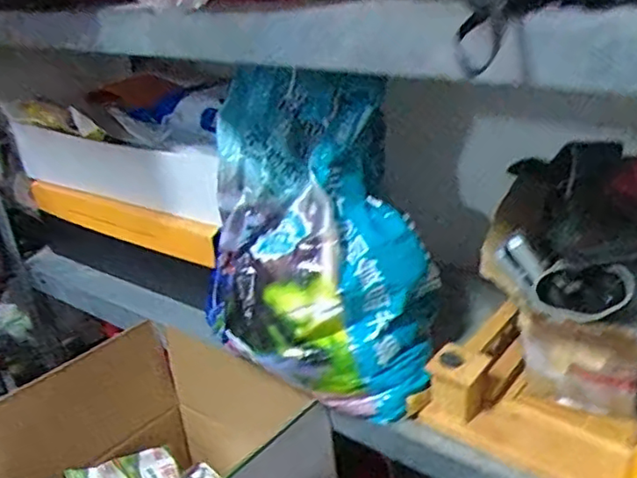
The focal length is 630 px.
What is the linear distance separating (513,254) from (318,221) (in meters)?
0.187

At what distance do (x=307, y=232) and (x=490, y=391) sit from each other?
22.8cm

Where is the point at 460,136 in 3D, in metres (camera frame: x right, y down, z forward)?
(0.177, -0.128, 0.786)

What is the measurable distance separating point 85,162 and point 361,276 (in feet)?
1.596

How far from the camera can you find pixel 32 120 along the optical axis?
823mm

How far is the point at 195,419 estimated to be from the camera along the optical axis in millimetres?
837

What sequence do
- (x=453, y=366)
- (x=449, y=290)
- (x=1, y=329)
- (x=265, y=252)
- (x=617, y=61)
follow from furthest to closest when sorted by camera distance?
(x=1, y=329), (x=449, y=290), (x=265, y=252), (x=453, y=366), (x=617, y=61)

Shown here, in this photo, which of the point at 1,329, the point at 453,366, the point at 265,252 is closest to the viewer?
the point at 453,366

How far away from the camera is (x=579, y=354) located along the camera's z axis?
511 mm

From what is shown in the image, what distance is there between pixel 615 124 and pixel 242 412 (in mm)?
616

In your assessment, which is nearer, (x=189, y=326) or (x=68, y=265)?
(x=189, y=326)

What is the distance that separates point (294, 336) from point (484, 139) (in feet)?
1.265

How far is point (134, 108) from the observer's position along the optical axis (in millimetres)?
893

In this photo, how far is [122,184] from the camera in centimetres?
92.7

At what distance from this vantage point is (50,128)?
82.0cm

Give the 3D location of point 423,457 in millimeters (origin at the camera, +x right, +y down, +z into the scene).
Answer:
(96, 199, 574)

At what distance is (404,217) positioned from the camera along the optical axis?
64.8 centimetres

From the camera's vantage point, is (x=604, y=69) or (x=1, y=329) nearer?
(x=604, y=69)

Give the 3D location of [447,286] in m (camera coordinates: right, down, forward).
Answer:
(0.170, 0.063, 0.830)

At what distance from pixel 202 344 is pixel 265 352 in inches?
7.97

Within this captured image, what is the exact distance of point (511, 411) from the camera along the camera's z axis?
0.573 metres

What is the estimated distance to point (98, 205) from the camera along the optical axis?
0.802m

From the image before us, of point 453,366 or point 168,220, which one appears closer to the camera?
point 453,366
